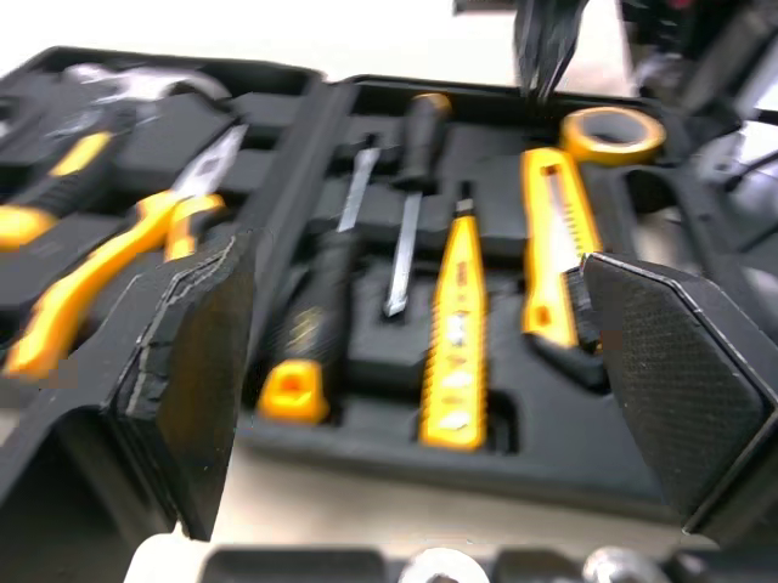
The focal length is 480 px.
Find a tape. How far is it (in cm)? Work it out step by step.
Location: (612, 136)
Opposite edges: (562, 136), (665, 136)
Size in the image = 665 - 562 = 103 px
Physical size ≈ 5.3 cm
Depth = focal length · physical size / size in the image = 480 · 5.3 / 103 = 24.7 cm
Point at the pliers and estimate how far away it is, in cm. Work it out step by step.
Location: (547, 24)
Opposite edges: (516, 52), (574, 52)
Size in the image = 574 - 516 = 58 px
Physical size ≈ 3.1 cm
Depth = focal length · physical size / size in the image = 480 · 3.1 / 58 = 25.7 cm
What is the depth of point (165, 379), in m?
0.06
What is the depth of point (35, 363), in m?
0.15
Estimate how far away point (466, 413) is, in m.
0.15
